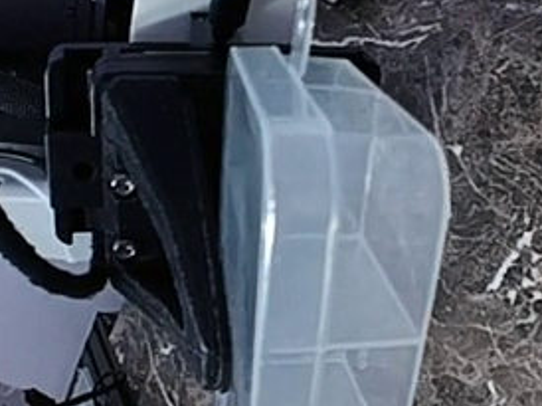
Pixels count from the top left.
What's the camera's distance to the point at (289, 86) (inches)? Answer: Looks like 3.8 inches.
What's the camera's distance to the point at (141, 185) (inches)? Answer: Looks like 6.2 inches.
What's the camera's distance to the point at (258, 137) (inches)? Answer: Looks like 3.3 inches.
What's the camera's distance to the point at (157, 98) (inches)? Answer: Looks like 6.6 inches.
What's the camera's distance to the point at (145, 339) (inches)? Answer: Looks like 26.2 inches.
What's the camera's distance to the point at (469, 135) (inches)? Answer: Looks like 15.1 inches.
